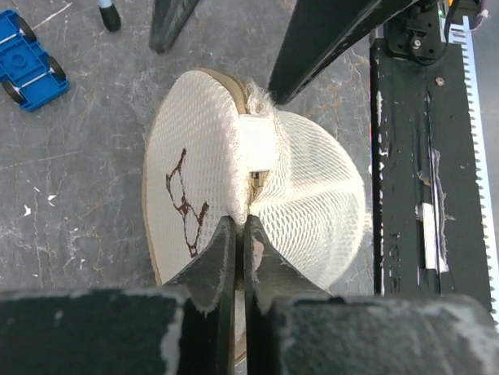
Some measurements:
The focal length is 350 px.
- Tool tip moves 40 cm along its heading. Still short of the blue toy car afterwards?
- no
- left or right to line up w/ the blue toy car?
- left
